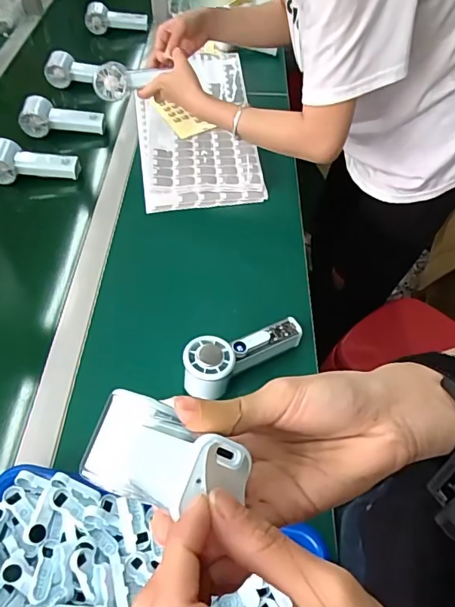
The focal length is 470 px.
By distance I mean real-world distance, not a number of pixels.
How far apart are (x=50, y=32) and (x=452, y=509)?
1.523 metres

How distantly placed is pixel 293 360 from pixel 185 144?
476 millimetres

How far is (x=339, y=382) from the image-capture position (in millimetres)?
225

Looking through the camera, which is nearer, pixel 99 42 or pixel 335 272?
pixel 335 272

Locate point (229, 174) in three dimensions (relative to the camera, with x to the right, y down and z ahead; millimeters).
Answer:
(3, -223, 804)

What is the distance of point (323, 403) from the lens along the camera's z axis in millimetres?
218

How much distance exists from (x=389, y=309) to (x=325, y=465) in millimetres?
855

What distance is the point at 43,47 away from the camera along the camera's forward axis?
1.335m

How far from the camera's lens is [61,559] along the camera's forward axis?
1.343 feet

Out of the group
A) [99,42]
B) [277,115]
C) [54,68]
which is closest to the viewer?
[277,115]

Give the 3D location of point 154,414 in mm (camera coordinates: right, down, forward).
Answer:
(-45, 69, 288)

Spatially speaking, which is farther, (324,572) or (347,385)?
(347,385)

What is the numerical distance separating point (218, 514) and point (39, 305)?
1.488 metres

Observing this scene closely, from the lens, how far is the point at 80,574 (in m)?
0.407

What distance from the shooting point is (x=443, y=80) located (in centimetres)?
72.3

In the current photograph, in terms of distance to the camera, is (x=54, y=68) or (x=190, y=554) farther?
(x=54, y=68)

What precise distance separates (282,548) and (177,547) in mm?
39

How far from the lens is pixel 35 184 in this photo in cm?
82.4

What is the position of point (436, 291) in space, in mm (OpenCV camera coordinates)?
(570, -34, 1271)

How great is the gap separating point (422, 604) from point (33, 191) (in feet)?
2.675

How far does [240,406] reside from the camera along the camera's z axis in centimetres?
21.4

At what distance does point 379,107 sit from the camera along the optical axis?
79.8 cm

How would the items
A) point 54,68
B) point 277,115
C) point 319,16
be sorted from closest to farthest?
point 319,16, point 277,115, point 54,68
